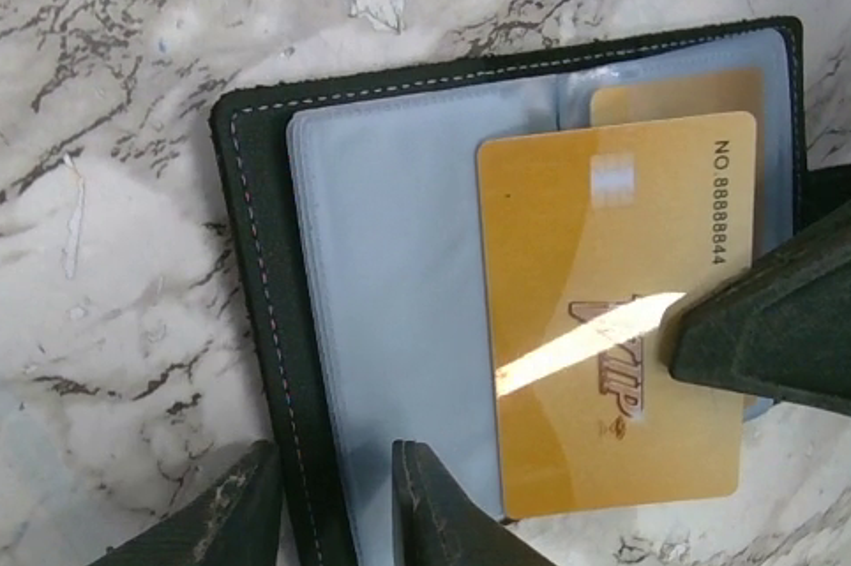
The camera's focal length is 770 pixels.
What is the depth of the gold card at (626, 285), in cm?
17.2
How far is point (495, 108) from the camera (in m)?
0.152
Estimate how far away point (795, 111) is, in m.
0.191
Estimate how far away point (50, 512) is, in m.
0.135
